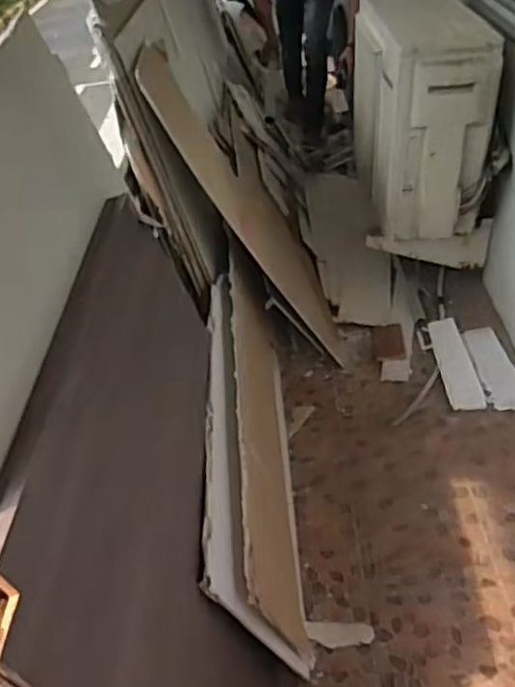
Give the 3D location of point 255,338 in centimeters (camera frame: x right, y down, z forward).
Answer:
(-0.8, -1.4, 214.4)

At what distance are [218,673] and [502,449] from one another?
1.17 meters

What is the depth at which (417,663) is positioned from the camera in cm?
155.1

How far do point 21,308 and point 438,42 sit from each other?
1506 millimetres

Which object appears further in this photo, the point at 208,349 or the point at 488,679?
the point at 208,349

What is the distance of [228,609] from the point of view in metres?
1.29

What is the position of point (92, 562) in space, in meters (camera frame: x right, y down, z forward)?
(-0.248, 0.330, 0.977)

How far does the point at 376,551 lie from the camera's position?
5.942 feet

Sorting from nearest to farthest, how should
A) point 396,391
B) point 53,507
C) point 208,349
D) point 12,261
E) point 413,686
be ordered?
1. point 53,507
2. point 12,261
3. point 413,686
4. point 208,349
5. point 396,391

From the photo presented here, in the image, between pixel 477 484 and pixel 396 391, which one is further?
pixel 396 391

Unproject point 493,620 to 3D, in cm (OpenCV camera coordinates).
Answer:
(57.5, 67.6, 162.2)

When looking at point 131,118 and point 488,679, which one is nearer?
point 488,679

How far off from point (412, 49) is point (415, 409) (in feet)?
3.70

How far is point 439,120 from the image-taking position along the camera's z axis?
222.3 centimetres

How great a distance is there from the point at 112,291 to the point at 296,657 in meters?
0.93

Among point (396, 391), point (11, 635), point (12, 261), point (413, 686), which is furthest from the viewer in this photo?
point (396, 391)

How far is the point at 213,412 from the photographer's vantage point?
5.560 feet

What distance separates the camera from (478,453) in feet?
6.65

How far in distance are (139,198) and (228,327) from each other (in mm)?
470

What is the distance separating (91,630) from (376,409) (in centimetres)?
148.1

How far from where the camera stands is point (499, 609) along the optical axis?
1649 millimetres

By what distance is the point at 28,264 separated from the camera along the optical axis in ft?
4.26

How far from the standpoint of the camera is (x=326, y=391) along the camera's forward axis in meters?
2.35
